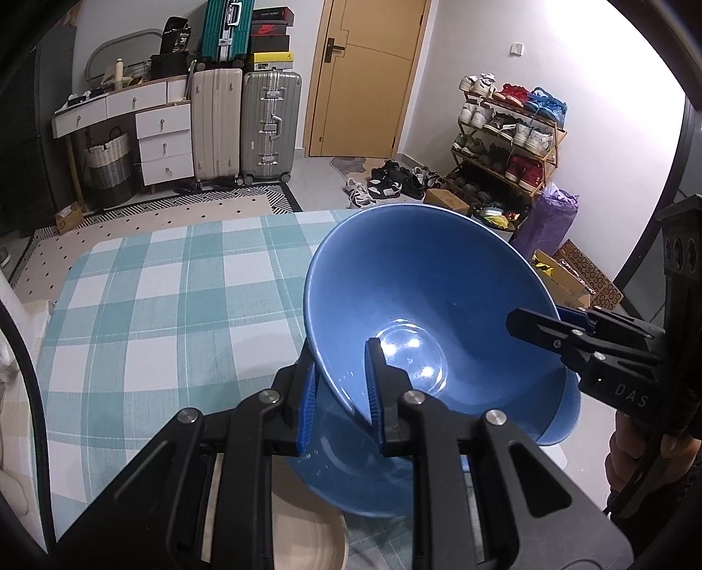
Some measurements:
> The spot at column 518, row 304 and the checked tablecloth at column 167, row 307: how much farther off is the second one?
Approx. 8.1 inches
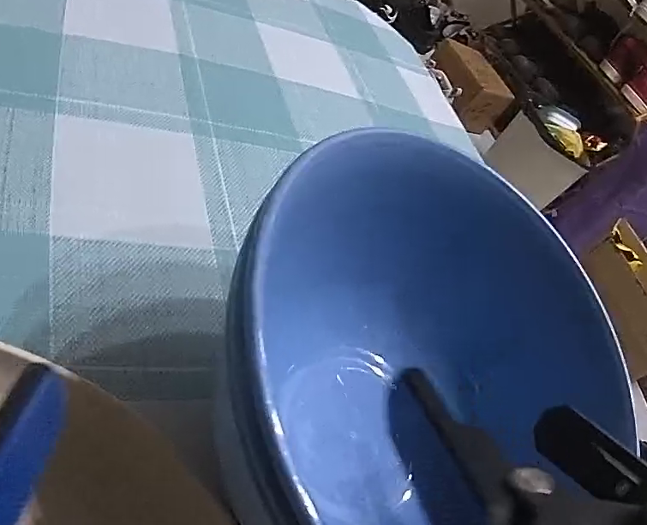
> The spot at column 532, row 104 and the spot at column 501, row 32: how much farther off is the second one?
Approx. 21.7 inches
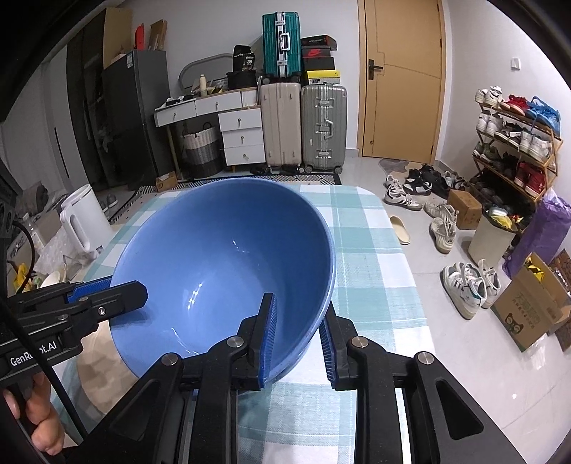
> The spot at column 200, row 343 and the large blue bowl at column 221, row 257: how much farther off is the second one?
Approx. 1.6 inches
